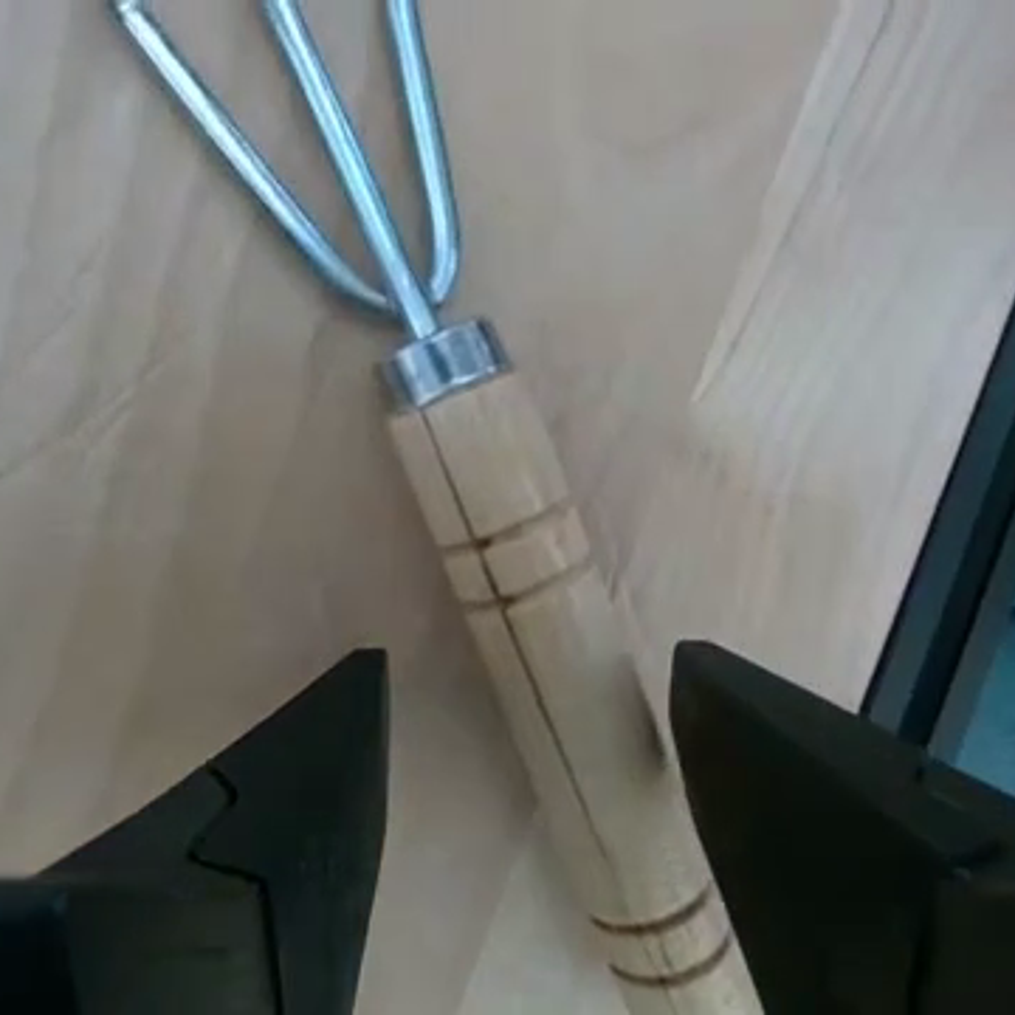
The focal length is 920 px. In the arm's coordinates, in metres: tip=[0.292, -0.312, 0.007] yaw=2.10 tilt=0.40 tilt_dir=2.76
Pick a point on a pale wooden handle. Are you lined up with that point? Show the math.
Pale wooden handle: pixel (477, 452)
Where the gripper would land: (523, 675)
Offset right in the image: about -0.008 m
Offset up in the image: about 0.028 m
Image right, in the arm's axes = (cos(yaw), sin(yaw)) = (cos(2.10), sin(2.10)) = (-0.505, 0.863)
Image up, in the arm's axes = (-sin(yaw), cos(yaw)) = (-0.863, -0.505)
Move = offset right * image right + offset up * image up = -0.008 * (-0.505, 0.863) + 0.028 * (-0.863, -0.505) = (-0.020, -0.021) m
Goal = tip + move = (0.292, -0.312) + (-0.020, -0.021) = (0.272, -0.333) m
Length of the move = sqrt((-0.020)^2 + (-0.021)^2) = 0.029 m
Lined up (within 0.02 m)? 0.029 >= 0.02, so no
